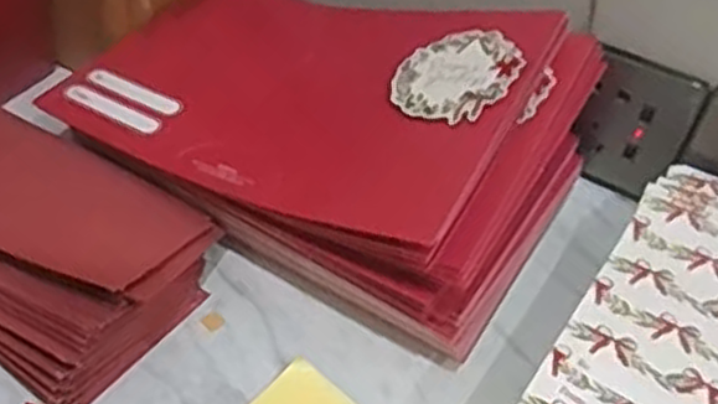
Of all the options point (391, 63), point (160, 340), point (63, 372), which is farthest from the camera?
point (391, 63)

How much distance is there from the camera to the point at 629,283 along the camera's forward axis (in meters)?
0.462

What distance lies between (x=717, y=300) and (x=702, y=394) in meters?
0.058

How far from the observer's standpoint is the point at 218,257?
19.82 inches

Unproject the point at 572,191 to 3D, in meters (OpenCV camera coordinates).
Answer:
(0.134, -0.007, 0.578)

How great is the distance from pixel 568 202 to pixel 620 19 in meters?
0.117

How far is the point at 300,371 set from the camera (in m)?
0.455

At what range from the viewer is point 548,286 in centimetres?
52.6

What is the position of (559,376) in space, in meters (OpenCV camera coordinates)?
(0.091, 0.079, 0.419)

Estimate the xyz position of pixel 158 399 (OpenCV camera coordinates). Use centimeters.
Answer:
(-9.8, 9.6, 43.4)

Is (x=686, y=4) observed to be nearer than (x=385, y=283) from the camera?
No

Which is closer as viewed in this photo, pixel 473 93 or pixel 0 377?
pixel 0 377

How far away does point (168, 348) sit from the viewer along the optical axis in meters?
0.457

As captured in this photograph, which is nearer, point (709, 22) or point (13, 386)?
point (13, 386)

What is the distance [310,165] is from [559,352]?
15.5 cm

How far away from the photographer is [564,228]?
21.91 inches

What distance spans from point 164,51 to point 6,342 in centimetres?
21.5

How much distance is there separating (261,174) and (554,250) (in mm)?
187

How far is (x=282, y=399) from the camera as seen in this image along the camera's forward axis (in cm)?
44.3

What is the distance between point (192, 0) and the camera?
596 mm

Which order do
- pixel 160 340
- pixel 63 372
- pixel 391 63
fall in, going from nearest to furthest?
pixel 63 372 < pixel 160 340 < pixel 391 63

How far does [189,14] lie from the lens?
0.583 metres

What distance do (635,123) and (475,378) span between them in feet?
0.623
